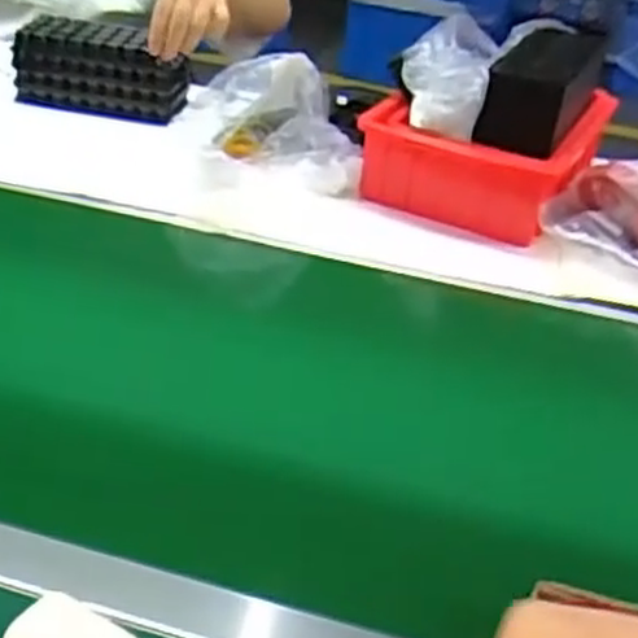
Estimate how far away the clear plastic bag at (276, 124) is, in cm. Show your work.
Endpoints: (199, 143), (358, 144)
Real size: about 16.4 cm
Size in the image = sqrt((358 - 199)^2 + (144 - 143)^2) = 159 px
Focal length: about 950 px
Depth = focal length * real size / size in the image = 950 * 16.4 / 159 = 98.0 cm
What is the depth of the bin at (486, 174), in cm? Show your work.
Endpoints: (358, 118), (615, 113)
Real size: about 27.7 cm
Size in the image = sqrt((615 - 358)^2 + (118 - 113)^2) = 257 px
Depth = focal length * real size / size in the image = 950 * 27.7 / 257 = 102.4 cm
